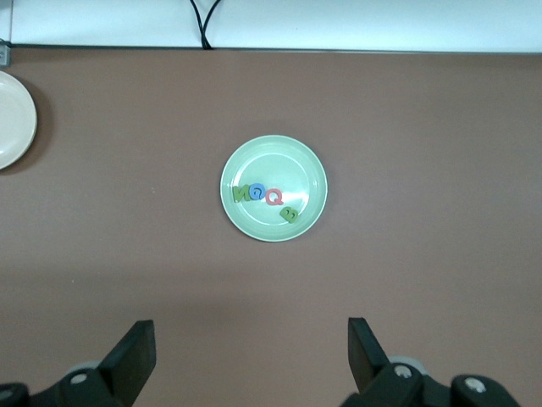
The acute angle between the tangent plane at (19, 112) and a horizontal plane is 8°.
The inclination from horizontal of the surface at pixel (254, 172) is 2°.
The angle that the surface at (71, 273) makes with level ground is 0°.
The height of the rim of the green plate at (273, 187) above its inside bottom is 1.8 cm.
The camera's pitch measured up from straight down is 5°.
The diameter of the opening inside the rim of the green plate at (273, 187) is 18.6 cm.
